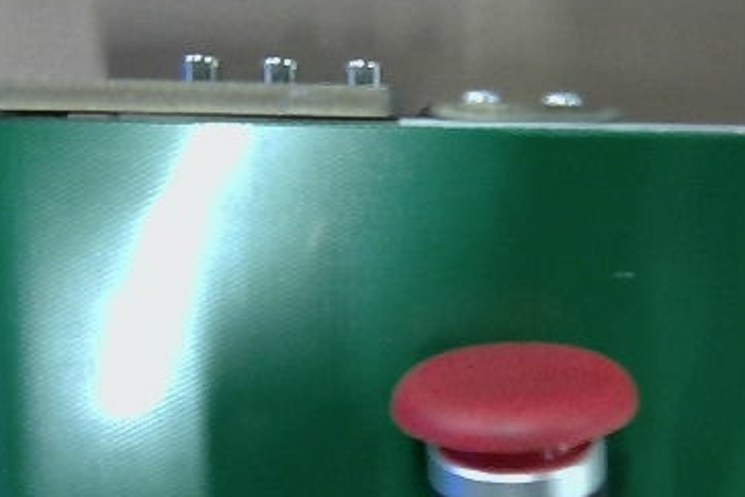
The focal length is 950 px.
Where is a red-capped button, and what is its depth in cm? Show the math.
Position in the image: (504, 399)
Edges: (393, 398), (637, 398)
Size in the image = 637 - 393 = 244 px
Actual size ≈ 4.3 cm
Depth = focal length × actual size / size in the image = 950 × 4.3 / 244 = 16.7 cm
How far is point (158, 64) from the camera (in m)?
0.227
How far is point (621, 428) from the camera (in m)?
0.177
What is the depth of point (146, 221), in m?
0.165
